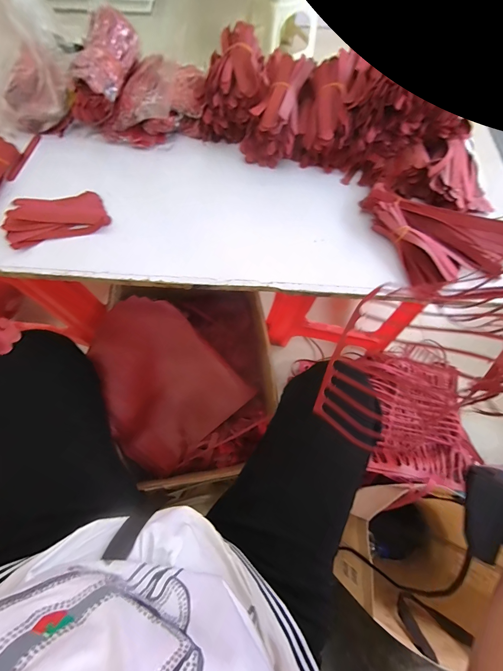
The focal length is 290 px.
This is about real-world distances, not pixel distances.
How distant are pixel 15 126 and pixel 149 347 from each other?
0.486 m

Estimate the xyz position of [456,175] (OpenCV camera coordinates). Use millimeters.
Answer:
(339, -265, 471)

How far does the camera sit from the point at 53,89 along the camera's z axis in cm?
50.5

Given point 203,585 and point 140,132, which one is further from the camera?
point 140,132

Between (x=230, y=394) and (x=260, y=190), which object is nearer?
(x=260, y=190)

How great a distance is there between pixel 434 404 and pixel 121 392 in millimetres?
800

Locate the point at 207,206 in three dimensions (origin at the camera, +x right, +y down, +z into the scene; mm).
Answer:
(-92, -270, 594)

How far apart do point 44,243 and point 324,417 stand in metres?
0.519

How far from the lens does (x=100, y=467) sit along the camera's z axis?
1.761 ft

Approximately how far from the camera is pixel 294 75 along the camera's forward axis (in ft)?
1.582

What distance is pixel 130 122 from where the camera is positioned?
1.672ft

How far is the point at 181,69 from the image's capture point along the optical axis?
0.546 metres

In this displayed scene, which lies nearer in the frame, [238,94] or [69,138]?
[238,94]

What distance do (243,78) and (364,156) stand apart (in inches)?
9.54

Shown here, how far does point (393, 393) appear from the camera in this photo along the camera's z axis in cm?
78.1

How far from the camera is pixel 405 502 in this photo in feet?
1.595

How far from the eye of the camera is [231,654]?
0.204 m

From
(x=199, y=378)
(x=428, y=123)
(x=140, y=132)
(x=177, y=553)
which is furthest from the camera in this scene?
(x=199, y=378)

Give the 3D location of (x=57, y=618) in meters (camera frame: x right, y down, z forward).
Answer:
(-0.132, 0.192, 0.193)

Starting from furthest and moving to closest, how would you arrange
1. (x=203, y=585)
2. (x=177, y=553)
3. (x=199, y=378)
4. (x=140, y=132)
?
(x=199, y=378) > (x=140, y=132) > (x=177, y=553) > (x=203, y=585)

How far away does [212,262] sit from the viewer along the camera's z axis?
649 millimetres

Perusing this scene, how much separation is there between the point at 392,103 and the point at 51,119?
593mm

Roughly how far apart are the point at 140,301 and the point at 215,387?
294mm
